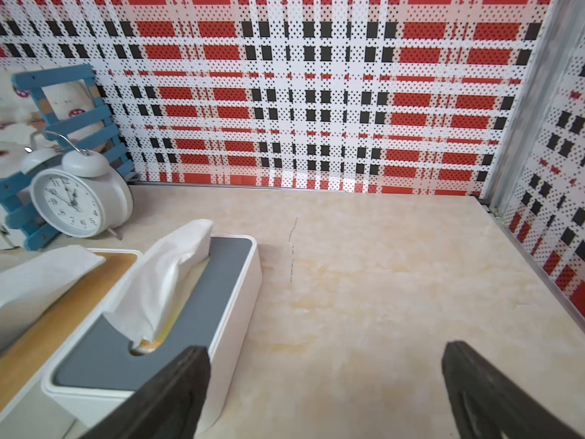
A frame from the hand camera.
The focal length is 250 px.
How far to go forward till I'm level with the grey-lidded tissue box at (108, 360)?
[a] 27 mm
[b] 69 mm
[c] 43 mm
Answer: [b]
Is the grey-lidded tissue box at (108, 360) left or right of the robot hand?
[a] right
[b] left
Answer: [b]
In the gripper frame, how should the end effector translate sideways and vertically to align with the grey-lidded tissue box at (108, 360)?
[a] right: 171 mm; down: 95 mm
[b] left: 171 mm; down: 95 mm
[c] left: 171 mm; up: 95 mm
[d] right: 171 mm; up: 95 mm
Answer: [b]
